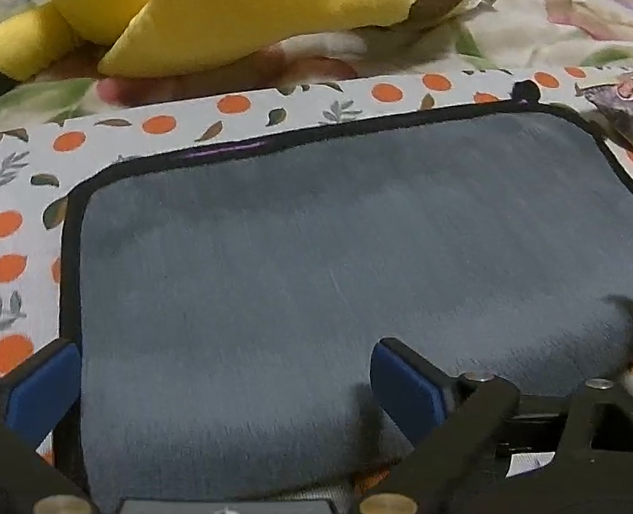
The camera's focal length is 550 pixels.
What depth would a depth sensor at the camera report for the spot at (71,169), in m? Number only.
0.288
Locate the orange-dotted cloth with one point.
(17,218)
